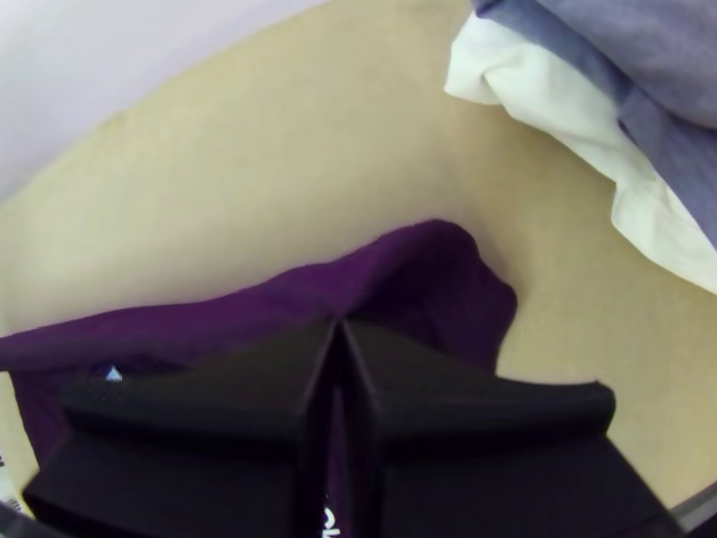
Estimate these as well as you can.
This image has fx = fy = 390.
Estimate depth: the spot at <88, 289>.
approx. 32.5 cm
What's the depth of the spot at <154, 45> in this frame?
approx. 32.7 cm
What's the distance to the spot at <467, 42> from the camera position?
approx. 15.6 cm
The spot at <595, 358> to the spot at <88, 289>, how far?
approx. 42.8 cm
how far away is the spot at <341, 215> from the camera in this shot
approx. 24.2 cm
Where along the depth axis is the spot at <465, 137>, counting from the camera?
approx. 21.7 cm
